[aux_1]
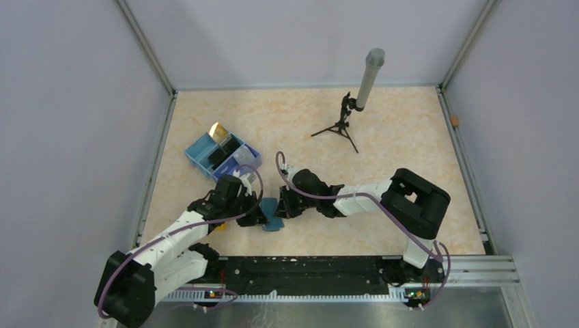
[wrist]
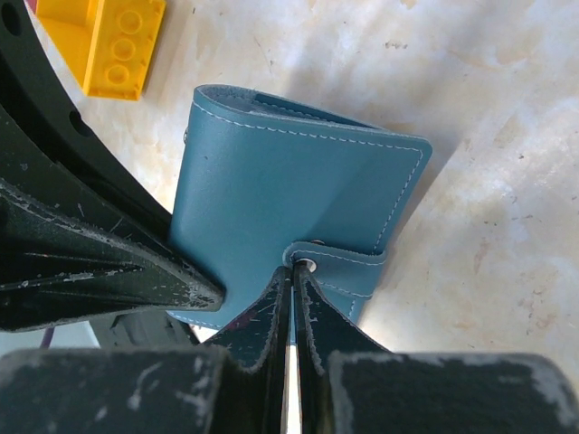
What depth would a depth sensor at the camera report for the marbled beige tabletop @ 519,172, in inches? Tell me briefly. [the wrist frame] 4.7 inches or so.
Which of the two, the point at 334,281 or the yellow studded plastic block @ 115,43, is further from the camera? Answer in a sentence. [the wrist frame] The farther one is the yellow studded plastic block @ 115,43.
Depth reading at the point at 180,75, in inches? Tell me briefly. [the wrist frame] Depth: 8.9 inches.
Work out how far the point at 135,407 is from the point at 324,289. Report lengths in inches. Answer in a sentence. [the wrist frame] It's about 5.0 inches.
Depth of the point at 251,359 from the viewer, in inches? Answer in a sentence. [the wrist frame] It's 2.6 inches away.
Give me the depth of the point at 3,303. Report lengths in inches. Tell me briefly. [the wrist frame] 5.4 inches from the camera.
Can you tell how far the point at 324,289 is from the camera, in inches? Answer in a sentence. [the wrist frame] Its depth is about 6.1 inches.
